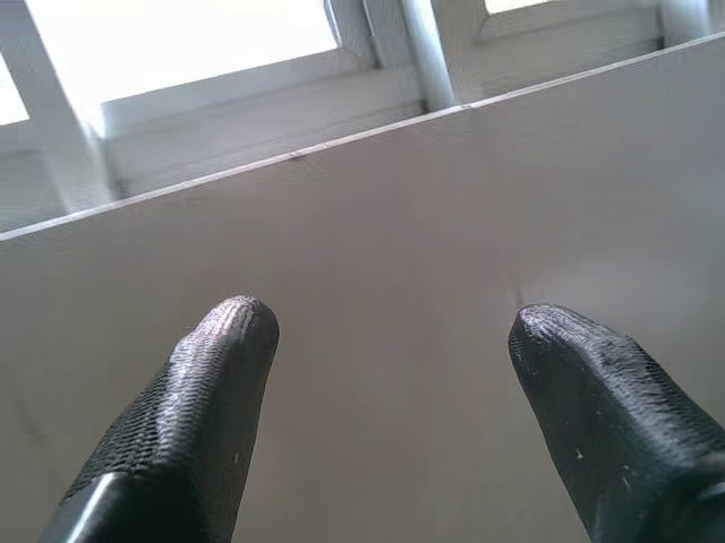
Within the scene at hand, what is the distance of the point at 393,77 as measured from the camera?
0.924 ft

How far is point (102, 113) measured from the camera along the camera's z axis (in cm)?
24.0

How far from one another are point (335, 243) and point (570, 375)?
0.429 feet

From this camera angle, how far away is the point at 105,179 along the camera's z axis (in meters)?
0.220

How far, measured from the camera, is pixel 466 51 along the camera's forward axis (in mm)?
291

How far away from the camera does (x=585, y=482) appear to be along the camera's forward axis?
72mm

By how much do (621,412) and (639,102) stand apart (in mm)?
224

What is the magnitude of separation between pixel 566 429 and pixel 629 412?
0.018m

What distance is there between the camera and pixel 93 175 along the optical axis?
0.216 m

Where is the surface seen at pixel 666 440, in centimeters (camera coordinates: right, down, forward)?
(3.8, 2.2, 5.7)

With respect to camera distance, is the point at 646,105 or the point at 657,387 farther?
the point at 646,105

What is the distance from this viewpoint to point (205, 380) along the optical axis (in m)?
0.068

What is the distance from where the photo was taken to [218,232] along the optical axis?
0.590 ft

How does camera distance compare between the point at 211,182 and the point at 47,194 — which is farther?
the point at 47,194

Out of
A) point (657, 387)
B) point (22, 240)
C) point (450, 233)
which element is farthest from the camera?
point (450, 233)

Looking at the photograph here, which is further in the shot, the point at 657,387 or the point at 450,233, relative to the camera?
the point at 450,233

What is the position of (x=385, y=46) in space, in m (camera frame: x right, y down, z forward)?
(0.013, -0.138, 0.280)

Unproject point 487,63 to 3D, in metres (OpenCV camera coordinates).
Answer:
(0.080, -0.135, 0.295)

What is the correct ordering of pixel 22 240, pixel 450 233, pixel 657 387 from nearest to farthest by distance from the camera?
1. pixel 657 387
2. pixel 22 240
3. pixel 450 233

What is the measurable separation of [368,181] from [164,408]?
148 mm

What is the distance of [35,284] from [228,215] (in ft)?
0.239

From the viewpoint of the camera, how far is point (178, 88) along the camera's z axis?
0.252 m

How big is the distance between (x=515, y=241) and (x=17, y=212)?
253 mm
